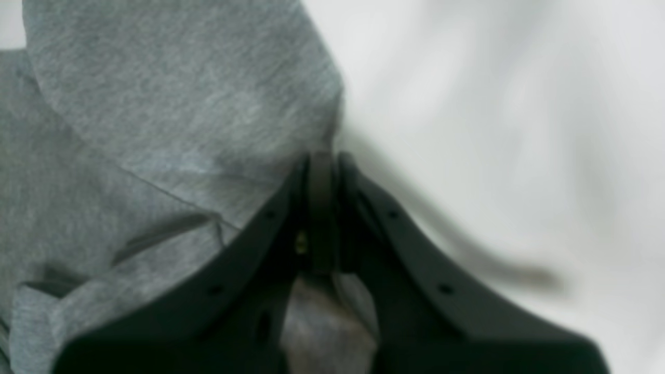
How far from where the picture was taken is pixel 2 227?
15.1 centimetres
